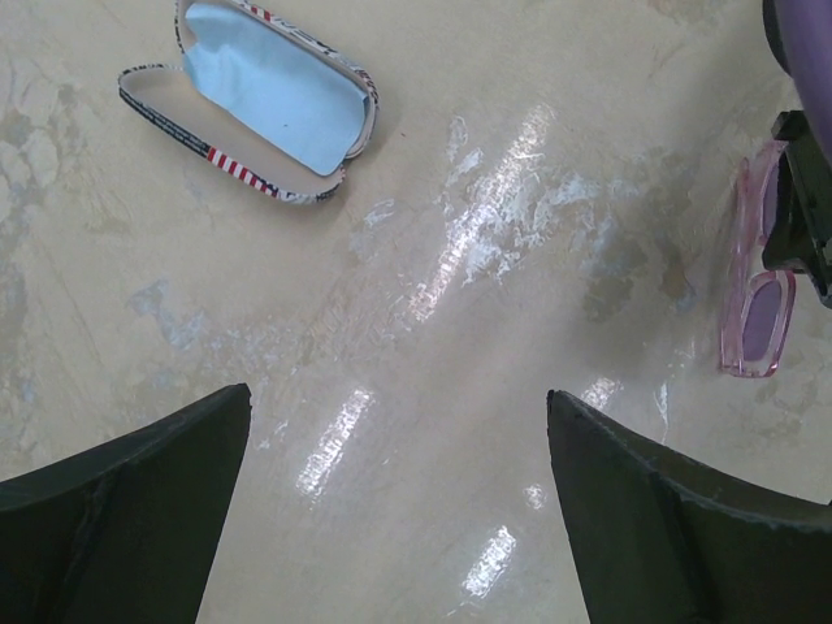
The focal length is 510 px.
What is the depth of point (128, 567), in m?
0.09
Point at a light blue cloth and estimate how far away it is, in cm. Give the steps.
Position in the image: (304, 107)
Edges: (195, 34), (355, 141)
Span in the image = sqrt((355 - 195)^2 + (141 - 34)^2) = 192 px
Real span: about 13.7 cm
Depth = focal length * real span / span in the image = 510 * 13.7 / 192 = 36.4 cm
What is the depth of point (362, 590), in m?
0.33
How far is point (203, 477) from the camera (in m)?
0.12
